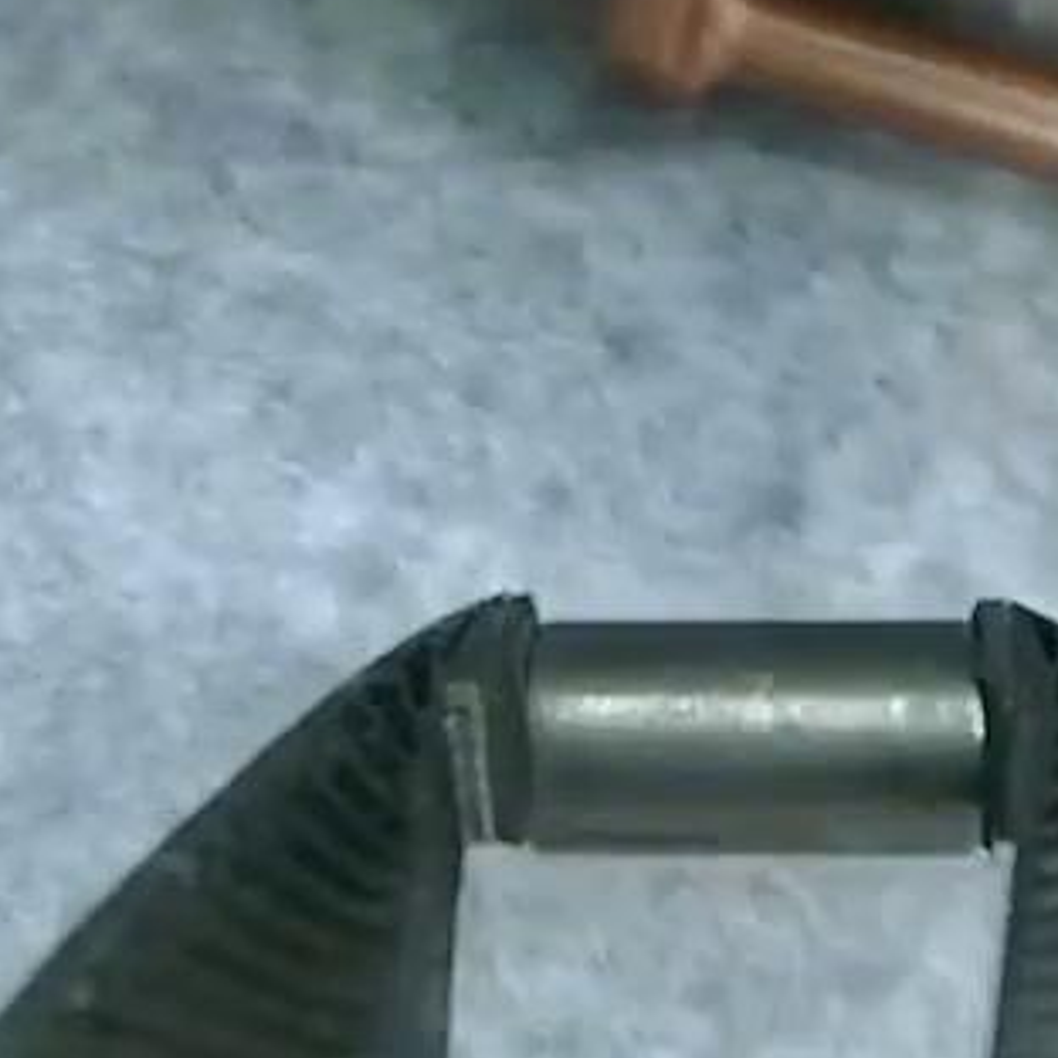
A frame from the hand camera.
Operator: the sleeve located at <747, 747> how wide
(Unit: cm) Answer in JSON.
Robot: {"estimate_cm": 1.6}
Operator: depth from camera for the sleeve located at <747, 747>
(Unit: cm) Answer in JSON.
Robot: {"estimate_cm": 10.9}
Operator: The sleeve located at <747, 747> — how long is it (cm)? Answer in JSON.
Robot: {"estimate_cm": 3.2}
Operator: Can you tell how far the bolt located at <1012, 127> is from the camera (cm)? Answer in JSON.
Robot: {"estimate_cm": 12.7}
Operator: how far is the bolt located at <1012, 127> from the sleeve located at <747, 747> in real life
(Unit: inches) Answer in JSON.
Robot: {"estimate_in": 2.1}
